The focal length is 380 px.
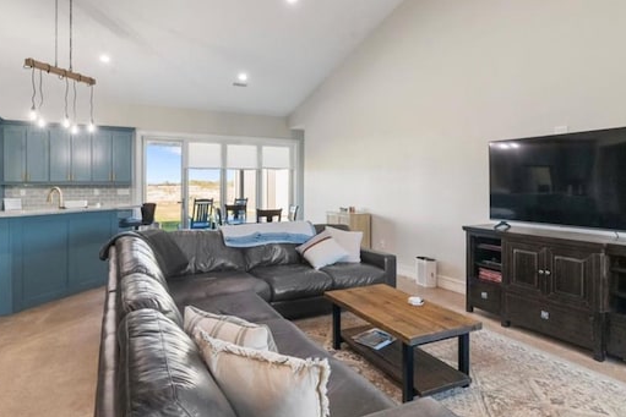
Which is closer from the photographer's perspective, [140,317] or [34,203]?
[140,317]

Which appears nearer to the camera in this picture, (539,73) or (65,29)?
(539,73)

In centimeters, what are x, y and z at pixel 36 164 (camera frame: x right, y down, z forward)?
(-465, -75, 642)

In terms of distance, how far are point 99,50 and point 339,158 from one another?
4.16m

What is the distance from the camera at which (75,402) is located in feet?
7.68

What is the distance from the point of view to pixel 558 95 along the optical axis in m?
3.67

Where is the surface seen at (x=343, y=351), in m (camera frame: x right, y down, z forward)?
(0.24, 1.12, 3.00)

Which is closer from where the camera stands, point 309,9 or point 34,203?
point 309,9

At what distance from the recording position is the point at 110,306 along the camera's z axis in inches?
68.7

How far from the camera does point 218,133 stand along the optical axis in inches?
317

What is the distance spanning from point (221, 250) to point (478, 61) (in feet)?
11.8

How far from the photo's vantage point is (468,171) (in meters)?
4.56

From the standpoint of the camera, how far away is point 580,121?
11.5ft

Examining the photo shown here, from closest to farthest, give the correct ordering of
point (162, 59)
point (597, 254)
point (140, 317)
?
point (140, 317)
point (597, 254)
point (162, 59)

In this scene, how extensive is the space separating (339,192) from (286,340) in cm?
505

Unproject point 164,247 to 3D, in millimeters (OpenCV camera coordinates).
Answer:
(-1434, 376, 3705)

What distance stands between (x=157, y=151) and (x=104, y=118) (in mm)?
1061

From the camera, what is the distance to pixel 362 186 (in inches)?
253

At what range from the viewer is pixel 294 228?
4.34 m

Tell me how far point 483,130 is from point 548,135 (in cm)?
79

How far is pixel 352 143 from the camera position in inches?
262

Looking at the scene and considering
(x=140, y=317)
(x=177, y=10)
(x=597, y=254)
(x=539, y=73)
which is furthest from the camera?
(x=177, y=10)

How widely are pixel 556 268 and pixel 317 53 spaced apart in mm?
4804
